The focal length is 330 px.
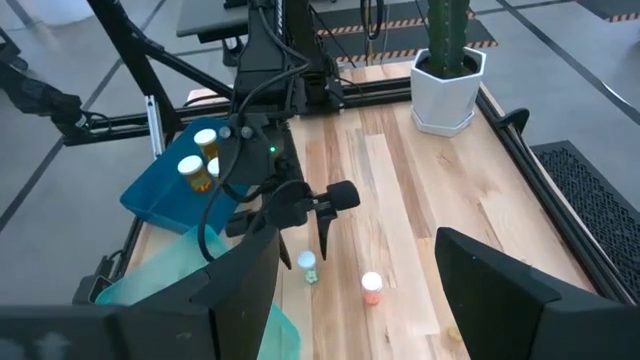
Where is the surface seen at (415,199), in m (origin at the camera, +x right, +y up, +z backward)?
(0.170, -0.035, -0.597)

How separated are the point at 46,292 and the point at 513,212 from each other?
195.5cm

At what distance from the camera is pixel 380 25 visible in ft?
5.10

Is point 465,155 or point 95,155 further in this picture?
point 95,155

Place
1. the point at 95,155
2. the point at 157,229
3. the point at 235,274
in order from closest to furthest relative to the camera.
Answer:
the point at 235,274, the point at 157,229, the point at 95,155

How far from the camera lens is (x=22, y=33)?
3709mm

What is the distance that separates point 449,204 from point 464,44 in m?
0.30

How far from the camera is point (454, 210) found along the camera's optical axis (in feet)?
1.87

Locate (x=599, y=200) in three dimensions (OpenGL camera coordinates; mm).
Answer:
(747, -54, -864)

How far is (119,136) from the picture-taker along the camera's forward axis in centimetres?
81.6

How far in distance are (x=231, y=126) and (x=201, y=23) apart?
3.154 ft

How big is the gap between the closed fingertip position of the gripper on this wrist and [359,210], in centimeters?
49.0

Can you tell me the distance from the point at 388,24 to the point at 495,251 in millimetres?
3362

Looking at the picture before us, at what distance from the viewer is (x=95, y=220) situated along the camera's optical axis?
5.832 feet

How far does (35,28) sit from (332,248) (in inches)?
200.38

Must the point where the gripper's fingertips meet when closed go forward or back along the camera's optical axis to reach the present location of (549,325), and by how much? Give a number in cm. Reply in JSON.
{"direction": "back", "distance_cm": 5.5}

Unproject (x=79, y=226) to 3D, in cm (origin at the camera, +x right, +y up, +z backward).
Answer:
(-134.4, -25.4, -176.2)

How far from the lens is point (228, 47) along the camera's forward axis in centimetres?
269.3

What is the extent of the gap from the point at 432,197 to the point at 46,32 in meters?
4.87

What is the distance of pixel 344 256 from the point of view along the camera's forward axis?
0.54 m

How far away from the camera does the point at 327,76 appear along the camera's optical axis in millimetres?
754

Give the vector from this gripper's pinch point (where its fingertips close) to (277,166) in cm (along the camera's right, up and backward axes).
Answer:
(-6.8, 3.6, -29.7)

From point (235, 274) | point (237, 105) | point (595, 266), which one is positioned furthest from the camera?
point (595, 266)

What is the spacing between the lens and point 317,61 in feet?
2.26

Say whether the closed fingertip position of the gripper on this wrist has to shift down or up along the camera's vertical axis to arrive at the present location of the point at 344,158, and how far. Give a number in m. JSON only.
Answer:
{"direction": "up", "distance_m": 0.065}

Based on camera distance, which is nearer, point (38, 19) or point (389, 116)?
point (389, 116)

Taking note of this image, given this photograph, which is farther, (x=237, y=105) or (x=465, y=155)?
(x=465, y=155)
